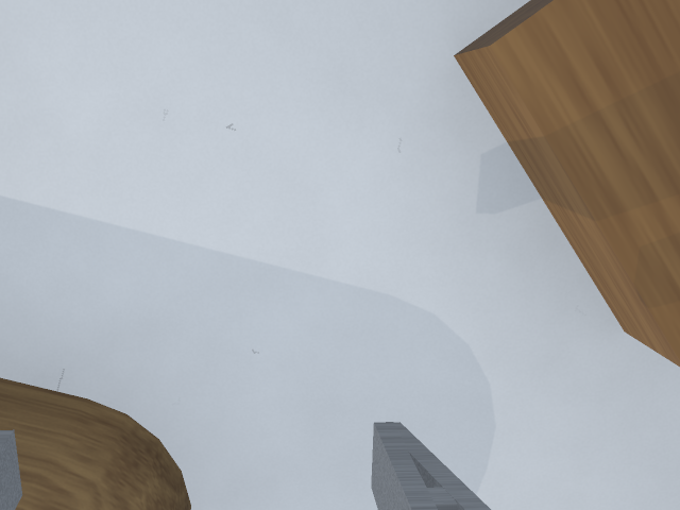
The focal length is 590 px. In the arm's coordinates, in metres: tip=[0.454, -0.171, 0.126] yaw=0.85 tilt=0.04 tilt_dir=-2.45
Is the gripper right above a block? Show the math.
Block: pixel (615, 148)
Going straight down, the gripper lands at: (222, 333)
Offset right in the image ≈ 0.086 m
Offset up in the image ≈ 0.050 m
Image right, in the arm's axes = (cos(yaw), sin(yaw)) = (cos(0.85), sin(0.85)) = (0.660, 0.751)
Image up, in the arm's axes = (-sin(yaw), cos(yaw)) = (-0.751, 0.660)
Move = offset right · image right + offset up · image up = 0.086 · (0.660, 0.751) + 0.050 · (-0.751, 0.660) = (0.019, 0.098) m
Target = tip + move = (0.454, -0.171) + (0.019, 0.098) = (0.473, -0.073) m
Length of the move = √(0.019² + 0.098²) = 0.100 m
Lined up (within 0.02 m)? 0.100 ≥ 0.02, so no
